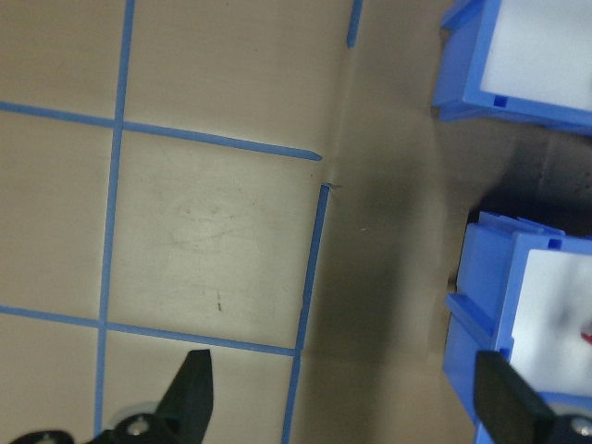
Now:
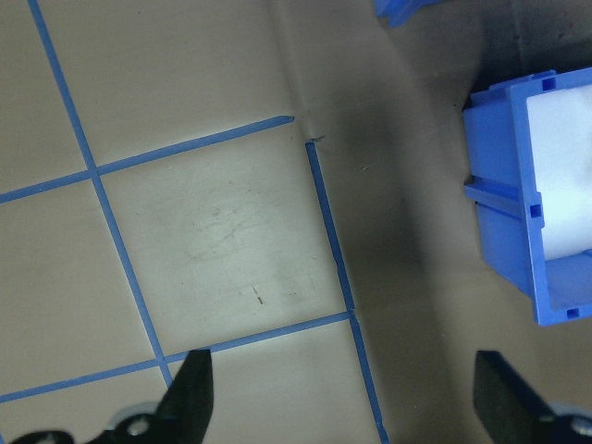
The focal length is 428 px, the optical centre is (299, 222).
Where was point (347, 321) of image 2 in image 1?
[291, 358]
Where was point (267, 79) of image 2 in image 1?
[314, 114]
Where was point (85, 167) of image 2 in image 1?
[113, 116]
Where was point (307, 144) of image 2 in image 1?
[323, 187]
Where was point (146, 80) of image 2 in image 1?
[205, 66]
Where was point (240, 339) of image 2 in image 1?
[184, 335]
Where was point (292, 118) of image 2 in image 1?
[320, 158]
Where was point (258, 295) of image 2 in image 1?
[219, 301]
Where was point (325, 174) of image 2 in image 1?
[327, 219]
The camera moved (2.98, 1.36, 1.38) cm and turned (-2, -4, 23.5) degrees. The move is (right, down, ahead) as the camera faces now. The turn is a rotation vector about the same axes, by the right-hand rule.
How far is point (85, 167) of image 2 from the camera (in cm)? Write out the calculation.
In image 1: (113, 116)
Lens distortion: small
Without the rotation = (113, 116) rotated by (2, 4, -23.5) degrees = (117, 179)
Disparity in x = 117 - 85 = 32 px
Pixels from centre = 117 - 299 = -182 px
Depth = (focal length * move right - pixels from centre * move ahead) / disparity = (428 * 2.98 - (-182) * 1.38) / 32 = (1275.44 - (-251.16)) / 32 = 1526.6 / 32 = 47.7 cm
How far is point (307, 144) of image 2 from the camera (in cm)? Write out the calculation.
In image 1: (323, 187)
Lens distortion: small
Without the rotation = (323, 187) rotated by (2, 4, -23.5) degrees = (333, 159)
Disparity in x = 333 - 307 = 26 px
Pixels from centre = 333 - 299 = 34 px
Depth = (focal length * move right - pixels from centre * move ahead) / disparity = (428 * 2.98 - 34 * 1.38) / 26 = (1275.44 - 46.92) / 26 = 1228.52 / 26 = 47.3 cm
